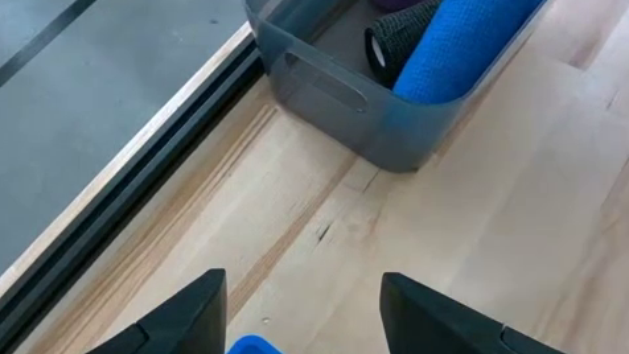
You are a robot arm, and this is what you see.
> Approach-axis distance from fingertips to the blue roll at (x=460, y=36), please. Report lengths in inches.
6.2in
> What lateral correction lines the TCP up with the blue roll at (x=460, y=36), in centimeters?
right by 9.7cm
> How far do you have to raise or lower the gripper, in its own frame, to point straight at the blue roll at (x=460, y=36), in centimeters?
up by 7.3cm
